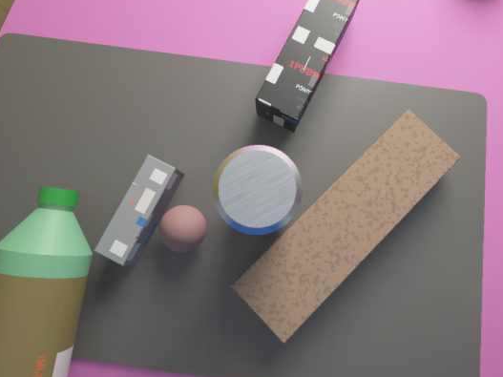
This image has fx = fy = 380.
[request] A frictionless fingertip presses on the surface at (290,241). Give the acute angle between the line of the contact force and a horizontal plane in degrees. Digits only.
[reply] 90
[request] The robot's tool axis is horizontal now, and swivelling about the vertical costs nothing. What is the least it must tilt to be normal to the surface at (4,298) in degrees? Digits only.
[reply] 86
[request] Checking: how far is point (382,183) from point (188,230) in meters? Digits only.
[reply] 0.167
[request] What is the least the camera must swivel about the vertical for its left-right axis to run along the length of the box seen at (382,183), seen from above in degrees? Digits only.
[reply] 44
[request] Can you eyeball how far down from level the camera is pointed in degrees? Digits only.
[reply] 83
